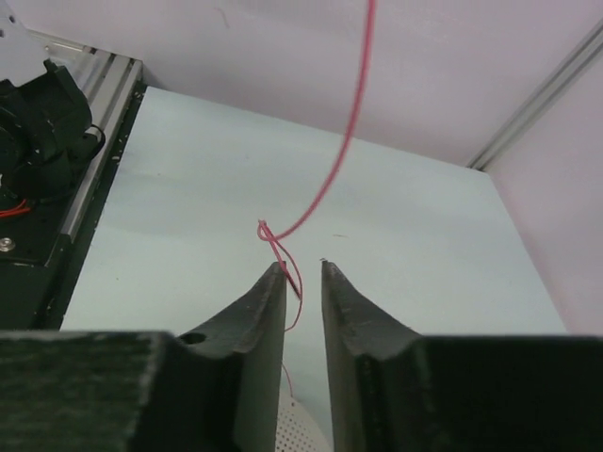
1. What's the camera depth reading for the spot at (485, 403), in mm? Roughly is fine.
Approximately 30 millimetres.
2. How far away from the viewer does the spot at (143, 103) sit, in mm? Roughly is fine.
Approximately 576 millimetres.
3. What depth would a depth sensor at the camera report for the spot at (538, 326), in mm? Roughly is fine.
Approximately 572 millimetres.
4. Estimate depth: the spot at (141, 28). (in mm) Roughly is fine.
Approximately 591 millimetres.
